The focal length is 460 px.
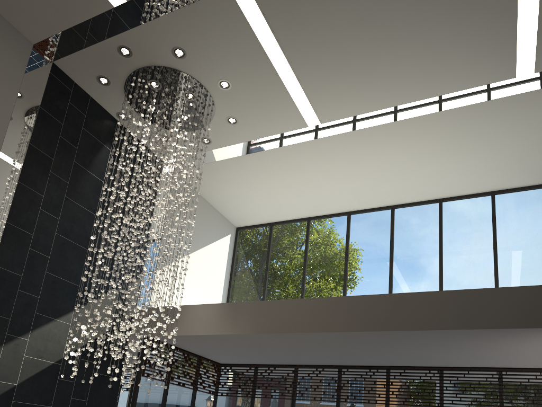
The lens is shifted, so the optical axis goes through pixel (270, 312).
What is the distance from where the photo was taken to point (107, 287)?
271 inches

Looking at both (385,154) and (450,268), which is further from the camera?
(450,268)

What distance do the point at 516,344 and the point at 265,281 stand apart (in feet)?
16.8

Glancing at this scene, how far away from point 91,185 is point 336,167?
3966 millimetres

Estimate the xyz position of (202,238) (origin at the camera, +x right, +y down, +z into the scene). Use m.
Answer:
(-1.37, -1.49, 9.16)

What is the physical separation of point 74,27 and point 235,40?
6.55 feet

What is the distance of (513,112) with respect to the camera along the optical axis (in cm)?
620

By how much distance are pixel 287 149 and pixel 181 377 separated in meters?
4.36

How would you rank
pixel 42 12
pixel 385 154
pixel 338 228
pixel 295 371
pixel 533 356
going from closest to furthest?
pixel 42 12, pixel 533 356, pixel 385 154, pixel 295 371, pixel 338 228

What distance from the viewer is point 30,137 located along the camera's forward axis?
19.1 feet

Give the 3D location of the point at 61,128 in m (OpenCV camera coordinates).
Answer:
(-2.87, -2.53, 6.25)

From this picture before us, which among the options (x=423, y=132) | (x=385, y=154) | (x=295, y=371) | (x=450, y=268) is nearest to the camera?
(x=423, y=132)

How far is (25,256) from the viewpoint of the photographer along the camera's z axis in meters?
5.70

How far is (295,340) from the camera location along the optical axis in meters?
6.73

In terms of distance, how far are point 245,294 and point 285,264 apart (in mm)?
1067

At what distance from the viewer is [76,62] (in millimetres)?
6136

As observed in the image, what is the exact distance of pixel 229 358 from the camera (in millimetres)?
8711

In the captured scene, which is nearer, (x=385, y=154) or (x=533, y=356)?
(x=533, y=356)

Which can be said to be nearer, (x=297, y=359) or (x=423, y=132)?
(x=423, y=132)

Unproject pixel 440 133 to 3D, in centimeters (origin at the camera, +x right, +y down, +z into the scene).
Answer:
(251, -266, 674)

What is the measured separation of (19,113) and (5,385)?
3.36 metres

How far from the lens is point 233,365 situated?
9299mm

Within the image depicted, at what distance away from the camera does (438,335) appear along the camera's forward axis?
5675mm
